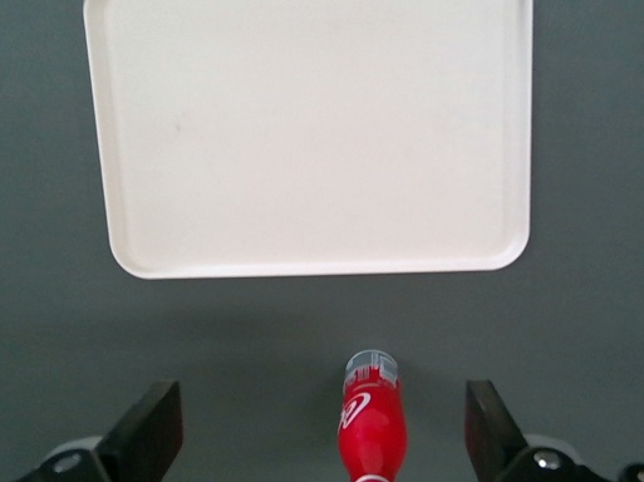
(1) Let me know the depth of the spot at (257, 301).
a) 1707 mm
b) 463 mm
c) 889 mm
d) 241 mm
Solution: b) 463 mm
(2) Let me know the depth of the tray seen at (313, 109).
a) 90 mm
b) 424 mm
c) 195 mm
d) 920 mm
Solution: b) 424 mm
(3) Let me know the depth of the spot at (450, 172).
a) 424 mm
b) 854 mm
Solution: a) 424 mm
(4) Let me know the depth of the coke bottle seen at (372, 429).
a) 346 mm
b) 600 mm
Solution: a) 346 mm
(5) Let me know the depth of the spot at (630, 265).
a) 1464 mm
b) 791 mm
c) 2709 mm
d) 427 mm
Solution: d) 427 mm
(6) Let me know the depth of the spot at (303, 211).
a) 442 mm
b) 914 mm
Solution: a) 442 mm
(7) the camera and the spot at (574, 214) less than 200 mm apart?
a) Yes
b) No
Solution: b) No
